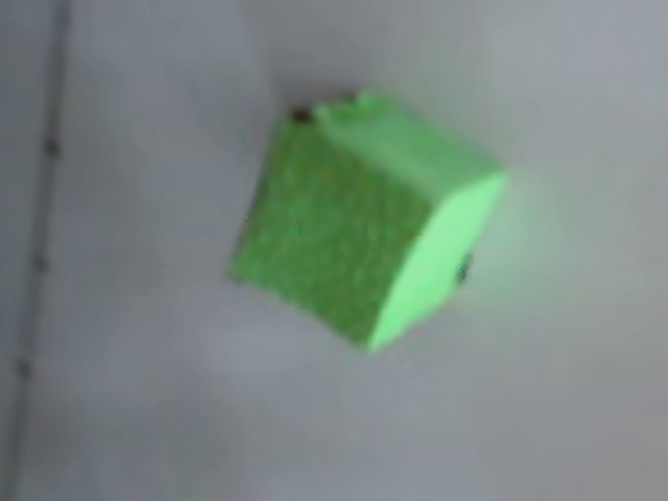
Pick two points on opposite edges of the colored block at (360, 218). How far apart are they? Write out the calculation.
Real span ≈ 3.9 cm
Endpoints: (310, 310), (417, 116)
Apparent span = sqrt((417 - 310)^2 + (310 - 116)^2) = 222 px
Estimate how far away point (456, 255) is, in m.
0.143
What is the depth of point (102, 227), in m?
0.185
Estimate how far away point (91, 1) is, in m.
0.171
